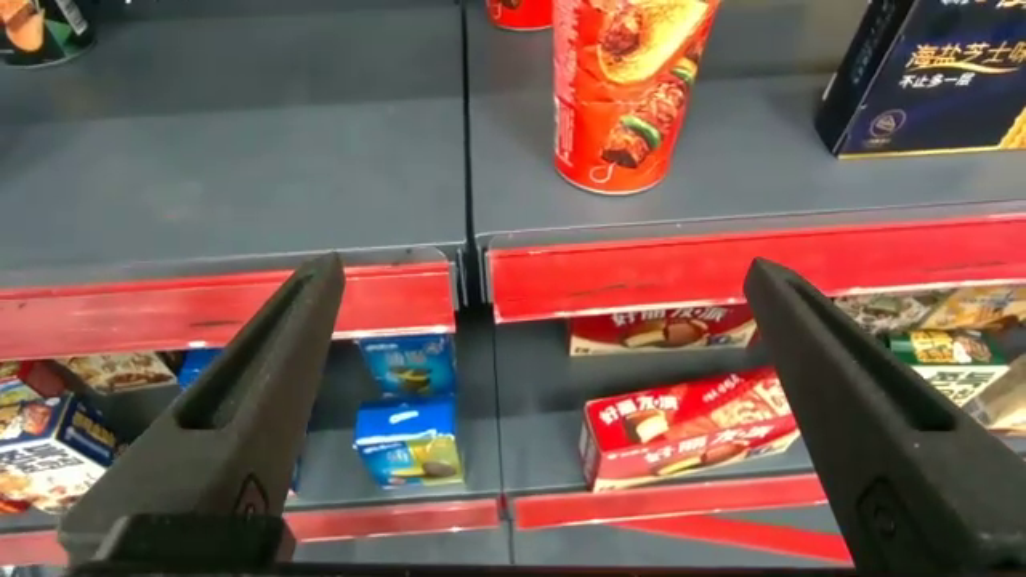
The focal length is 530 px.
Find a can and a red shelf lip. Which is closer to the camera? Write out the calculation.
Can: pixel (629, 40), depth ≈ 22.3 cm
Red shelf lip: pixel (597, 278), depth ≈ 27.4 cm
Comparison: 22.3 < 27.4
Closer: can
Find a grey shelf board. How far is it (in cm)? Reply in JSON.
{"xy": [218, 145], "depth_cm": 33.4}
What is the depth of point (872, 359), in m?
0.089
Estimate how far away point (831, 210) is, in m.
0.271
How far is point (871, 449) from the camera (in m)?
0.080
